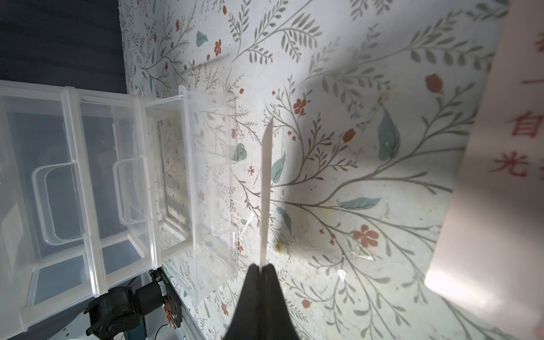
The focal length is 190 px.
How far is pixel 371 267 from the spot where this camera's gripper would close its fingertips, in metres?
0.088

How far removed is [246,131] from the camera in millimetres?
214

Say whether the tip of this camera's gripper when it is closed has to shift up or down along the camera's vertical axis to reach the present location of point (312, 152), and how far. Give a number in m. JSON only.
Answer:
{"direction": "up", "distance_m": 0.062}

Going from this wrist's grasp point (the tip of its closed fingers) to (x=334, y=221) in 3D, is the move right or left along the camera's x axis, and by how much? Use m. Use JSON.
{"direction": "right", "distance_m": 0.056}

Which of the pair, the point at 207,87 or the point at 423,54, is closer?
the point at 423,54

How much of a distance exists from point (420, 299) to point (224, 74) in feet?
0.842

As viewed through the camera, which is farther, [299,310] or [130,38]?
[130,38]

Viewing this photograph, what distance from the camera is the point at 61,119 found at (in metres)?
0.209

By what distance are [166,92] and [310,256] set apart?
35.9 centimetres

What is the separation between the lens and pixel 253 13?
18.7 cm

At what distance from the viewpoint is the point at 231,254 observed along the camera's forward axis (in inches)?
10.41

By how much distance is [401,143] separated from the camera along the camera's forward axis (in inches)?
4.55

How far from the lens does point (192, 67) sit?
0.920 ft

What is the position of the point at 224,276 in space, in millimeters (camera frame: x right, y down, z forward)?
(-54, 141, 262)

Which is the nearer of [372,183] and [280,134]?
[372,183]

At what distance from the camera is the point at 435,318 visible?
0.372 feet

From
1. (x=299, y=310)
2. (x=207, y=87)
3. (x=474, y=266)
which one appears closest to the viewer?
(x=474, y=266)

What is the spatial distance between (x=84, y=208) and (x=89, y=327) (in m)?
0.358

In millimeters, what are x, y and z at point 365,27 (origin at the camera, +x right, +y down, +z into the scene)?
(65, -83, 122)

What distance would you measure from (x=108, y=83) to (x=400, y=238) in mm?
789

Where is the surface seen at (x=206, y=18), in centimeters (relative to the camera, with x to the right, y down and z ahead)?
(-7.3, -17.7, 24.3)

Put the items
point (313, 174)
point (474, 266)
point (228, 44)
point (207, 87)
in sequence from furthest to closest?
point (207, 87)
point (228, 44)
point (313, 174)
point (474, 266)

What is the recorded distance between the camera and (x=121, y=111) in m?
0.246

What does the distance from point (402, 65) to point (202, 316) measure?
1.492ft

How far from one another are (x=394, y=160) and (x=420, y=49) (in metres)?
0.059

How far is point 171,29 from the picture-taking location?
0.315 metres

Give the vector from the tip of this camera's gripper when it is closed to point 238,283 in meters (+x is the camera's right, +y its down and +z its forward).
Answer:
(-0.035, 0.098, 0.166)
